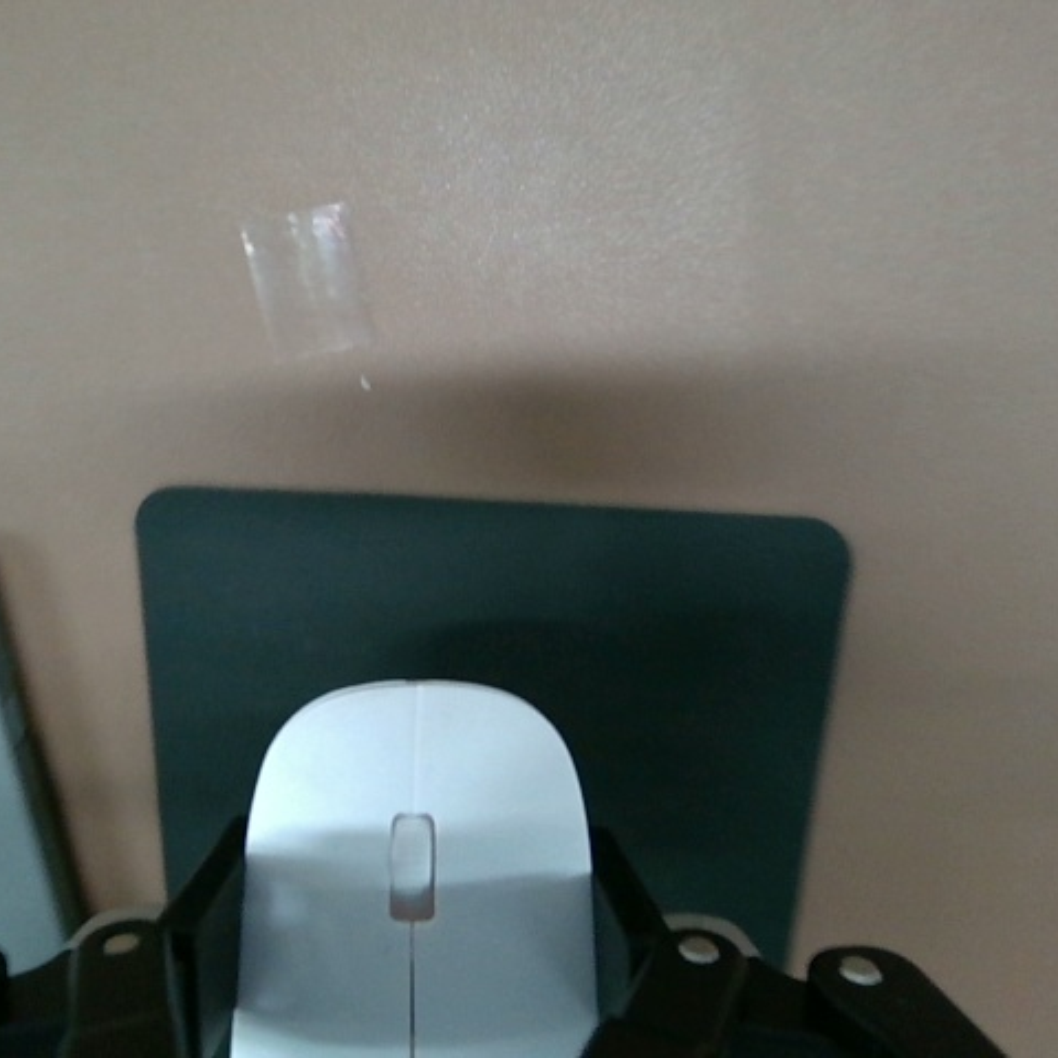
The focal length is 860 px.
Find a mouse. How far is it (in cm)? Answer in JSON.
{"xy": [419, 871], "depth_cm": 13.7}
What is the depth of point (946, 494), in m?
0.18
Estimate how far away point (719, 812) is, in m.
0.20
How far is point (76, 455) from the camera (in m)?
0.20
